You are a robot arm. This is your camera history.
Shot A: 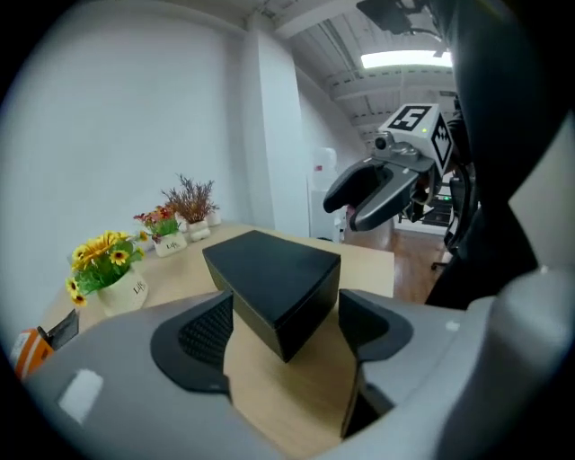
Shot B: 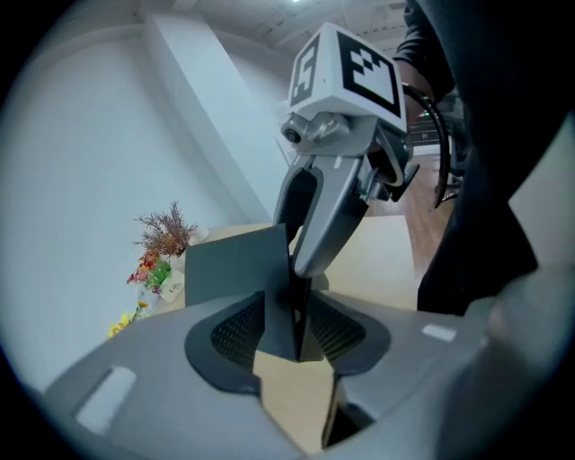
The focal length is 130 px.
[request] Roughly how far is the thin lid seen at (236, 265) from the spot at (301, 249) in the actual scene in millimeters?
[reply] 64
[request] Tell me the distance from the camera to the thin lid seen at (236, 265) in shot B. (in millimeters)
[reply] 122
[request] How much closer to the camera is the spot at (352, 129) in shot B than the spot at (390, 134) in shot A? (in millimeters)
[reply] 47
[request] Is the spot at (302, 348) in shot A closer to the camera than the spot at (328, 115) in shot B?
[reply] No
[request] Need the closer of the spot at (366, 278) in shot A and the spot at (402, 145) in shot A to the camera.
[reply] spot at (402, 145) in shot A
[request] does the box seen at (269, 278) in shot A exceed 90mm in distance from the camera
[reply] Yes
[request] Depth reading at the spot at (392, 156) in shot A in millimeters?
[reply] 137
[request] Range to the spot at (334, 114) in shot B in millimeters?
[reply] 87
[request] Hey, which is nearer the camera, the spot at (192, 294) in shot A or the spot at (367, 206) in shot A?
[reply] spot at (367, 206) in shot A
